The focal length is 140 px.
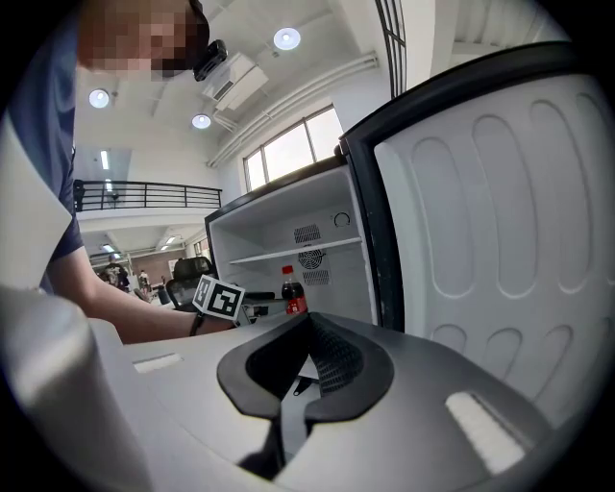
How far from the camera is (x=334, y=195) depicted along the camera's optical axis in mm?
319

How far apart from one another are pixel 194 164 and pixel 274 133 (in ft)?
9.631

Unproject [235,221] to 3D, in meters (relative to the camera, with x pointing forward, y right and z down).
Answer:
(0.370, -0.199, -0.058)

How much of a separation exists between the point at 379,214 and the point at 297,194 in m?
0.180

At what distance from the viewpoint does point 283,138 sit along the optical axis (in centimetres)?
377.6

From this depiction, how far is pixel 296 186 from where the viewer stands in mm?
239

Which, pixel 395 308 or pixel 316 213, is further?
pixel 316 213

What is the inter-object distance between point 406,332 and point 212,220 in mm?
448

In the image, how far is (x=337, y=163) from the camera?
206 mm

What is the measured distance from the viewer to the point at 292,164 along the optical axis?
3.764 m

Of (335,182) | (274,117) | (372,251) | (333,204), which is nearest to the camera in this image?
(372,251)

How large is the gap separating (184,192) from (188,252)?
8.855 feet

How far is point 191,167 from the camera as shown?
3758 mm

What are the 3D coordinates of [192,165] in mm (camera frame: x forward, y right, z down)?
(3783, -3925, -2607)

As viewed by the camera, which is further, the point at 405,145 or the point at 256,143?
the point at 256,143

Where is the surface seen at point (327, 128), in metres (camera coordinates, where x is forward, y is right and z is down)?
(3.158, 0.478, -2.958)

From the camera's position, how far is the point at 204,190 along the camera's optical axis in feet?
13.870

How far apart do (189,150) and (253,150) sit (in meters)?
2.263

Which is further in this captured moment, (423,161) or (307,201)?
(307,201)

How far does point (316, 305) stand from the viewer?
0.476 metres

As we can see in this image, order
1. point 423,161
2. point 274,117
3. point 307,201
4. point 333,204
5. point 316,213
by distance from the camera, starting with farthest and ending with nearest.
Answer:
point 274,117 > point 316,213 > point 333,204 > point 307,201 > point 423,161

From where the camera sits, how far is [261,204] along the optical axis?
0.287 metres

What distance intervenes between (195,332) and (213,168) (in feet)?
20.379
